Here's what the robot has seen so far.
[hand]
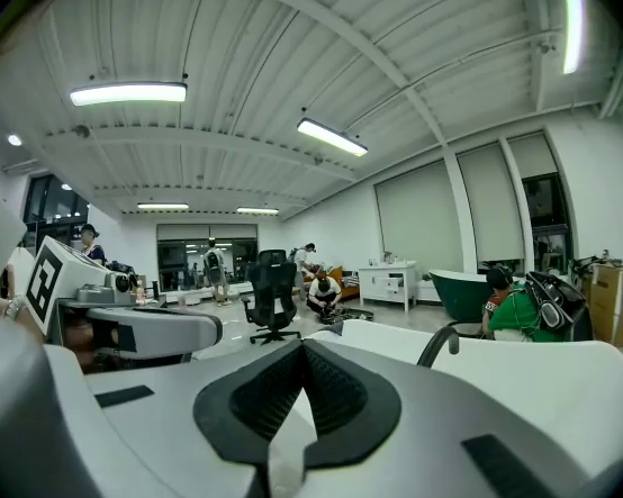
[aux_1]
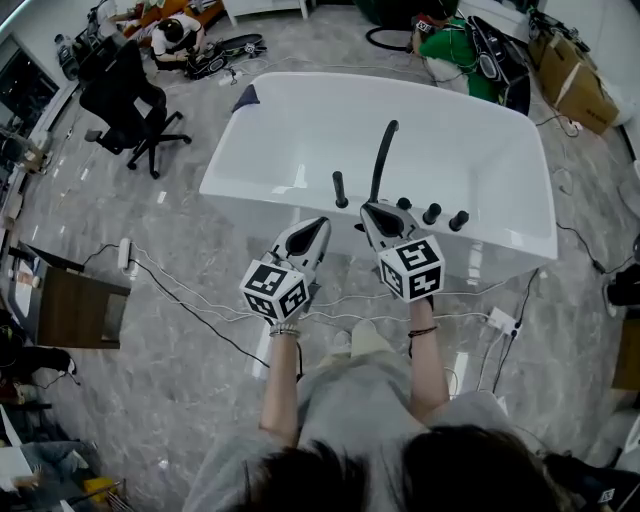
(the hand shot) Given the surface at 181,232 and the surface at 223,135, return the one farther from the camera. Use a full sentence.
Of the two, the surface at 181,232 and the surface at 223,135, the farther is the surface at 181,232.
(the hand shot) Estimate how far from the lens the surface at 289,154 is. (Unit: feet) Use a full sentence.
The distance between the lens and the surface at 289,154 is 8.6 ft.
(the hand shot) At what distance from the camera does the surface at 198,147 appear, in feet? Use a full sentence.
Relative to the camera, the surface at 198,147 sits at a depth of 7.1 ft.
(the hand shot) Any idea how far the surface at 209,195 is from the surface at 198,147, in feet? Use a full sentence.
distance from the surface at 209,195 to the surface at 198,147 is roughly 5.3 ft
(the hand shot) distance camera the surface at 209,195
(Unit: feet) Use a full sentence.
Measured from the camera, the surface at 209,195 is 11.8 ft away.
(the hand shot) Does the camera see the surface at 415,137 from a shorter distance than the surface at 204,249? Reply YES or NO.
YES
